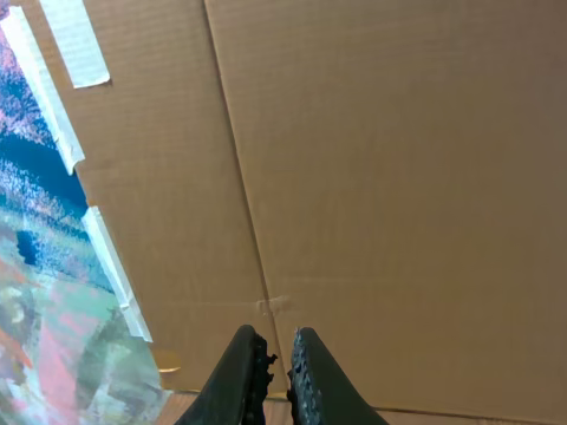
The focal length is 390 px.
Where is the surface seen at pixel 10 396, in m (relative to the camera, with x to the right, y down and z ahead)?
(-0.544, 0.366, 0.747)

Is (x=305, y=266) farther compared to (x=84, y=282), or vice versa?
(x=84, y=282)

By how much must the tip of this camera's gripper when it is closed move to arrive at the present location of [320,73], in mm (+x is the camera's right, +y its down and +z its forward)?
(37, -162, 261)

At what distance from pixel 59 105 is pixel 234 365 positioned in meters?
0.46

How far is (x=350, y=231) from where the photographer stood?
42.3 centimetres

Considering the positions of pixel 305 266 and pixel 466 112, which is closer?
pixel 466 112

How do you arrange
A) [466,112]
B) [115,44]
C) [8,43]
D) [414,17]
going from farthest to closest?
[8,43] → [115,44] → [466,112] → [414,17]

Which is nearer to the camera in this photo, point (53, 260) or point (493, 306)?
point (493, 306)

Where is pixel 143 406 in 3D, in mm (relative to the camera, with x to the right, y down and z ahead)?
(-246, 341, 666)

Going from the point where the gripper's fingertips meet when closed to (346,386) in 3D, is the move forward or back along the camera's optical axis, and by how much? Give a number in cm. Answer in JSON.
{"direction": "back", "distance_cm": 3.0}

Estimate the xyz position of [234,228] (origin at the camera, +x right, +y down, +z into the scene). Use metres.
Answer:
(-0.058, 0.019, 0.454)

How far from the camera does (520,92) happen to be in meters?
0.33

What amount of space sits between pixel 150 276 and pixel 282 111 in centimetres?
29.5

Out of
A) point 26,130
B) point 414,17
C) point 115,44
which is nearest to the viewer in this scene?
point 414,17

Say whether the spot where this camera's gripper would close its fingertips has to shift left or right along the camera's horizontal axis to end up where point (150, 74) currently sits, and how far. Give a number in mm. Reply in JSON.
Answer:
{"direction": "left", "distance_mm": 134}

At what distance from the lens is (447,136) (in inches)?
14.02

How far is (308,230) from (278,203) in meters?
0.05

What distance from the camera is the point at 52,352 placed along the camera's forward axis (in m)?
0.65

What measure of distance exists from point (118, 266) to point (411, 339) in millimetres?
396

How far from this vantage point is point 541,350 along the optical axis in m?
0.43

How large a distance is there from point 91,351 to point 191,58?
513 millimetres

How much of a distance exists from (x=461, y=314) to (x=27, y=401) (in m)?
0.81

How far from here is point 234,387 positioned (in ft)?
0.21

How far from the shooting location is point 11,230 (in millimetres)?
543

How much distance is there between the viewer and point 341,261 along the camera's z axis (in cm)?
44.3

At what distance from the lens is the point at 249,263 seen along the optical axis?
1.550 feet

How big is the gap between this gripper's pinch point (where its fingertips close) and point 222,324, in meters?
0.46
